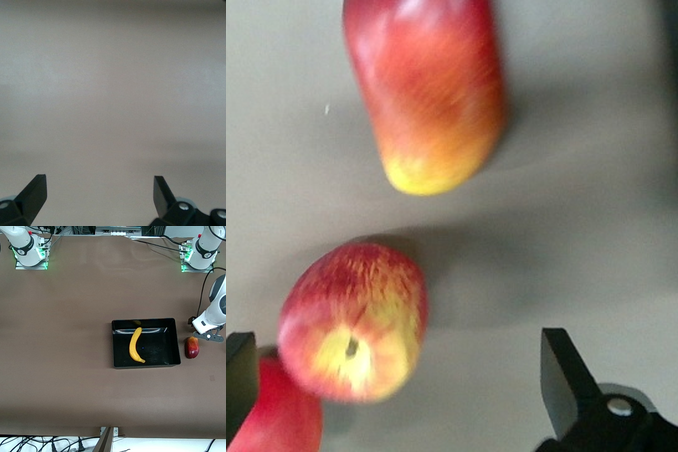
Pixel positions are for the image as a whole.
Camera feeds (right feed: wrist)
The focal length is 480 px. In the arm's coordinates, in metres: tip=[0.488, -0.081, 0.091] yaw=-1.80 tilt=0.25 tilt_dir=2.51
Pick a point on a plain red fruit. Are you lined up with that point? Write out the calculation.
Plain red fruit: at (285, 421)
Where the gripper would land: (431, 216)
Error right in the picture ~ -0.075 m
Error up in the picture ~ -0.103 m
Picture right, in the arm's axes = (cos(yaw), sin(yaw)) = (cos(-1.80), sin(-1.80)) = (-0.227, -0.974)
Picture up, in the arm's axes = (-sin(yaw), cos(yaw)) = (0.974, -0.227)
Move = error right * picture right + error up * picture up = -0.075 * (-0.227, -0.974) + (-0.103) * (0.974, -0.227) = (-0.083, 0.096) m
Target = tip + move = (0.488, -0.081) + (-0.083, 0.096) = (0.405, 0.015) m
Distance to move = sqrt((-0.083)**2 + 0.096**2) = 0.127 m
Lined up (within 0.02 m)? 0.127 >= 0.02, so no
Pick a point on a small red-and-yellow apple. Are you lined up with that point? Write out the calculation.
Small red-and-yellow apple: at (354, 322)
Where the gripper would land: (431, 216)
Error right in the picture ~ -0.028 m
Error up in the picture ~ -0.025 m
Picture right, in the arm's axes = (cos(yaw), sin(yaw)) = (cos(-1.80), sin(-1.80)) = (-0.227, -0.974)
Picture up, in the arm's axes = (-sin(yaw), cos(yaw)) = (0.974, -0.227)
Move = error right * picture right + error up * picture up = -0.028 * (-0.227, -0.974) + (-0.025) * (0.974, -0.227) = (-0.018, 0.033) m
Target = tip + move = (0.488, -0.081) + (-0.018, 0.033) = (0.470, -0.048) m
Distance to move = sqrt((-0.018)**2 + 0.033**2) = 0.038 m
Lined up (within 0.02 m)? 0.038 >= 0.02, so no
